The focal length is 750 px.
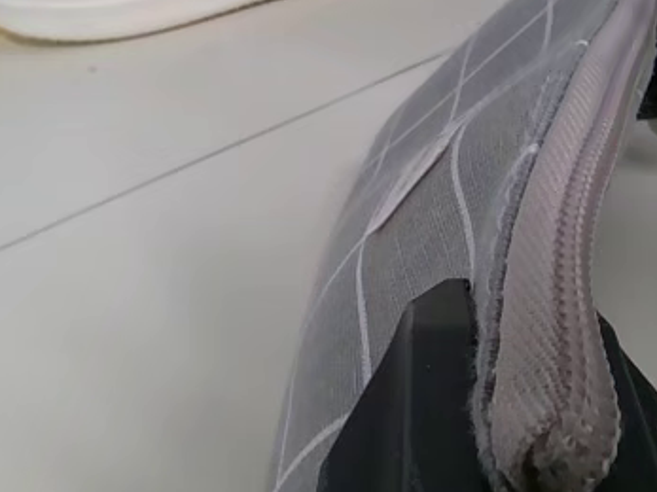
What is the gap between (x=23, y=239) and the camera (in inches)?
10.60

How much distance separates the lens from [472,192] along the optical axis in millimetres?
110

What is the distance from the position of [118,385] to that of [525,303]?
0.16 meters

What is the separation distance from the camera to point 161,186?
0.920 feet

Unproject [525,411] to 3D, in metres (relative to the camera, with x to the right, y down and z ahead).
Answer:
(0.016, 0.014, 0.060)

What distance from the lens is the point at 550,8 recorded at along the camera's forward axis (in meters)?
0.15

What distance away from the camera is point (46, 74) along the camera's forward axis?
0.39 m

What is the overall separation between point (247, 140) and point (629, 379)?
0.794 feet

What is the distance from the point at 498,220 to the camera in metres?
0.08

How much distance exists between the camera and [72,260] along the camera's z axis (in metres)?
0.25

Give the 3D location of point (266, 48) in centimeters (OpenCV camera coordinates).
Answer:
(-2.9, -9.5, 36.3)

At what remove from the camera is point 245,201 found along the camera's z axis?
261mm

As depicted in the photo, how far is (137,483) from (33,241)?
12.3cm

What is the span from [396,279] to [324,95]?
0.650ft

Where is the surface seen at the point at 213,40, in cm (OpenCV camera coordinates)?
(-5.7, -10.3, 38.4)

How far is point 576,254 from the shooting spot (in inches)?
2.73

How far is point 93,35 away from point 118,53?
0.070 ft

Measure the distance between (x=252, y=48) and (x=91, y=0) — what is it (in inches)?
3.62
